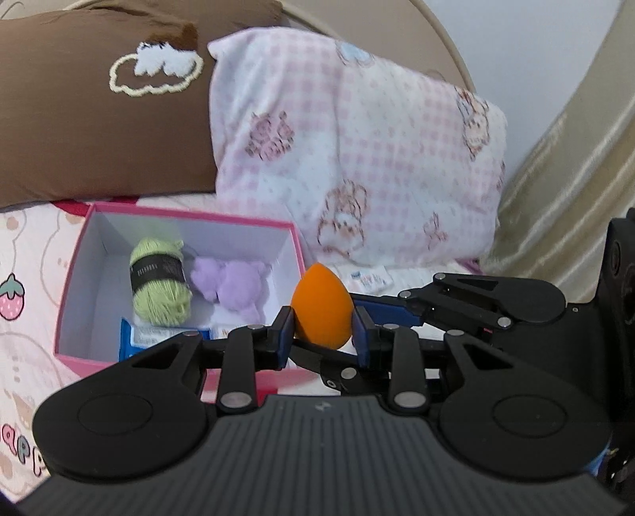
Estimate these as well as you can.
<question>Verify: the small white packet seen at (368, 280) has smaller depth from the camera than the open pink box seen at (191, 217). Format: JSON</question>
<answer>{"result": false}</answer>
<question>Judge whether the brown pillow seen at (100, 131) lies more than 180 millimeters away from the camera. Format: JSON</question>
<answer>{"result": true}</answer>
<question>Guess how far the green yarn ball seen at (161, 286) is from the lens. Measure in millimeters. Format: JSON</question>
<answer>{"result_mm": 318}</answer>
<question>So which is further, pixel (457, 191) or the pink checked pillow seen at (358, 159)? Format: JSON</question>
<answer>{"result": "pixel (457, 191)"}</answer>
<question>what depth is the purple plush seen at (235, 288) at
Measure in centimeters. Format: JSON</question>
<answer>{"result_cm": 39.7}</answer>
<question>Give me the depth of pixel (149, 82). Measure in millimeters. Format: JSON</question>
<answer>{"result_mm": 340}</answer>
